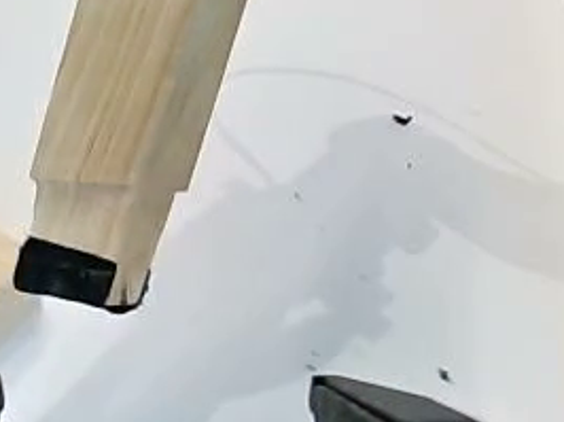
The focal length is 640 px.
What's the range from the camera to the spot at pixel column 117, row 219? Measure in cm. 15.1
Is the spot at pixel column 333, row 418 more distant from the camera than 14cm? (Y/N) N.
Give me the range from the camera to the spot at pixel column 520, row 200. Measure in cm. 35.3
